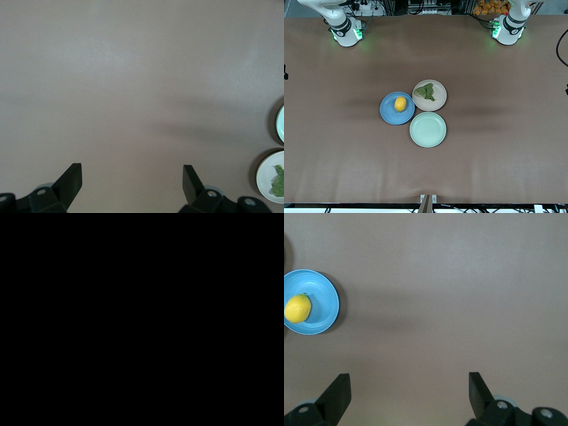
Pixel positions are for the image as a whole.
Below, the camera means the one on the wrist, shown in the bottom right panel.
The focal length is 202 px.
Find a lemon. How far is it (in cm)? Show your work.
Position in the image: (297, 308)
Endpoints: (289, 321), (306, 296)
Size in pixels = √((306 − 289)² + (321 − 296)²) = 30 px
Actual size ≈ 8.4 cm
Distance from the camera = focal length × actual size ÷ size in pixels = 202 × 8.4 ÷ 30 = 56.6 cm
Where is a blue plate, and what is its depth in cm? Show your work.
Position in the image: (324, 298)
Endpoints: (306, 269), (306, 334)
Size in pixels = 334 − 269 = 65 px
Actual size ≈ 19.7 cm
Distance from the camera = focal length × actual size ÷ size in pixels = 202 × 19.7 ÷ 65 = 61.2 cm
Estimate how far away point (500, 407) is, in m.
0.102
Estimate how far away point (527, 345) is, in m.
0.625
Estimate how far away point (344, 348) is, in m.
0.641
